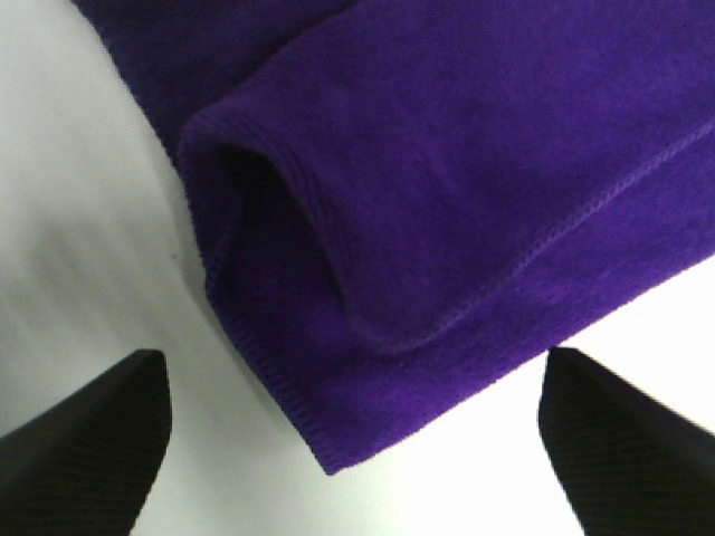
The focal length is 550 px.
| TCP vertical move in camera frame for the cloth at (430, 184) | up |
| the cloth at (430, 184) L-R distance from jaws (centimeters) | right by 2.1 |
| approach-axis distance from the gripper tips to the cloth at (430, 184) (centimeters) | 4.6 |
